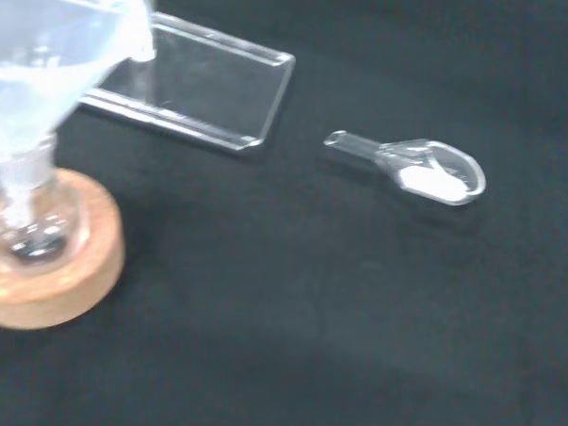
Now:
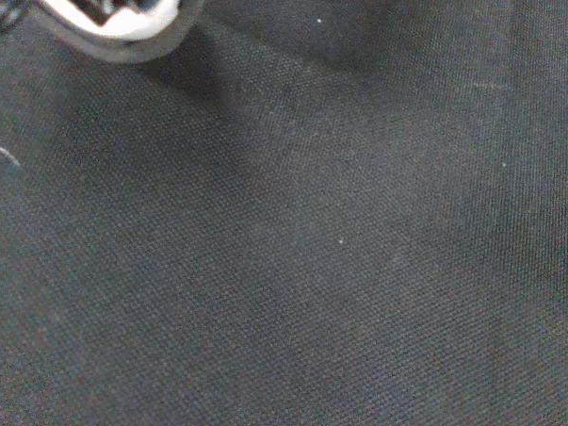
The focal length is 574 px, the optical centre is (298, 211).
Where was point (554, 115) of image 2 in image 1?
[549, 246]
